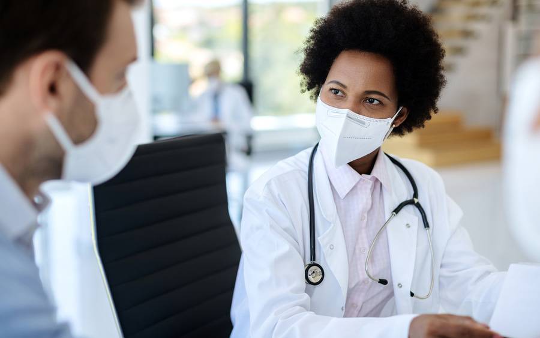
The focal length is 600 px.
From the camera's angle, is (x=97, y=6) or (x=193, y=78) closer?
(x=97, y=6)

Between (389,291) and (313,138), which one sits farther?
(313,138)

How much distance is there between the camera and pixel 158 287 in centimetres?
148

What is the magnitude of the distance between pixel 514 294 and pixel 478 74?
7161mm

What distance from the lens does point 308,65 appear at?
61.6 inches

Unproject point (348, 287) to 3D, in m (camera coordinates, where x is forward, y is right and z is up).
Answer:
(1.30, 0.17, -0.26)

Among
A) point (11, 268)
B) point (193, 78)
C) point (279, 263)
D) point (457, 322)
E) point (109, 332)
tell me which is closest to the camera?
point (11, 268)

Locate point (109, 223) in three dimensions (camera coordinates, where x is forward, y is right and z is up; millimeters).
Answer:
(1381, -371, -125)

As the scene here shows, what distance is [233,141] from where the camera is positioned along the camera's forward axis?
508cm

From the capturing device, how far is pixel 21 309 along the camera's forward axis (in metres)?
0.69

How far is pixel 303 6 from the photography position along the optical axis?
7.85 meters

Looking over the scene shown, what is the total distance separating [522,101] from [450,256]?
919mm

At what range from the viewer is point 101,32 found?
0.77 meters

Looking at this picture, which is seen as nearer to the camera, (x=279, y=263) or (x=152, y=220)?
(x=279, y=263)

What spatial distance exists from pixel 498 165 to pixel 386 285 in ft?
20.1

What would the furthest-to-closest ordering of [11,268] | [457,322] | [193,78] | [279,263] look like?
[193,78]
[279,263]
[457,322]
[11,268]

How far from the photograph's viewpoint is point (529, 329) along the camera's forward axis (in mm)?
1107

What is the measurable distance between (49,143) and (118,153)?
0.15 meters

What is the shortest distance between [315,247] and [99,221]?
50cm

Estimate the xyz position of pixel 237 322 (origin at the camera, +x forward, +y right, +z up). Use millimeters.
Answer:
(1341, -73, -343)

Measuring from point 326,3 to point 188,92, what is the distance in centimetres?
362

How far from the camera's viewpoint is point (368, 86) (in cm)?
137

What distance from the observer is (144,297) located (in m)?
1.44
